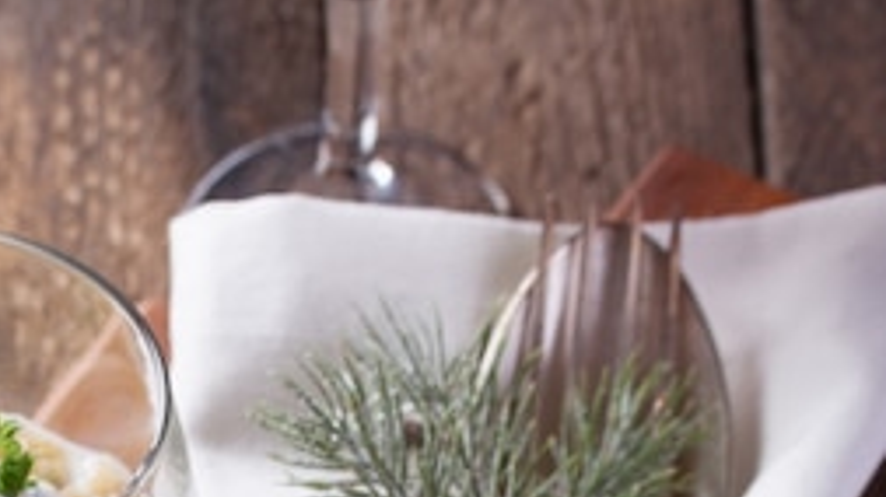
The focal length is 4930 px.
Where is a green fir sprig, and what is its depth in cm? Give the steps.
Pixel: (474, 456)
Edges: (274, 446), (681, 467)
Size in the image = sqrt((681 - 274)**2 + (467 - 446)**2) = 408 px
Physical size ~ 6.2 cm
Depth = focal length * physical size / size in the image = 4930 * 6.2 / 408 = 74.9 cm
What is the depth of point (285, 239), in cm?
79.4
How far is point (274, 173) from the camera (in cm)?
88.6
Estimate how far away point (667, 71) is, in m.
0.905
